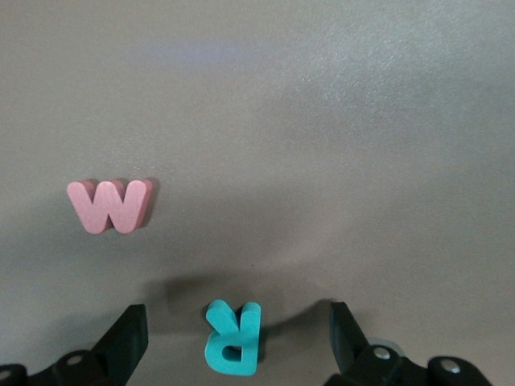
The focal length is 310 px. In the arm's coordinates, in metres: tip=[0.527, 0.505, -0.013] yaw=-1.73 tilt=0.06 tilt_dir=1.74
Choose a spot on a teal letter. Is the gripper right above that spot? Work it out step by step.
Teal letter: at (233, 343)
Spot straight below the gripper: (238, 307)
Gap right in the picture ≈ -0.001 m
Gap up in the picture ≈ -0.008 m
Picture right, in the arm's axes = (cos(yaw), sin(yaw)) = (cos(-1.73), sin(-1.73)) = (-0.159, -0.987)
Picture up, in the arm's axes = (-sin(yaw), cos(yaw)) = (0.987, -0.159)
Move = gap right · picture right + gap up · picture up = -0.001 · (-0.159, -0.987) + (-0.008) · (0.987, -0.159) = (-0.008, 0.002) m
Target = tip + move = (0.527, 0.505) + (-0.008, 0.002) = (0.519, 0.507) m
Length of the move = √((-0.008)² + 0.002²) = 0.008 m
Lined up (within 0.02 m)? 0.008 < 0.02, so yes
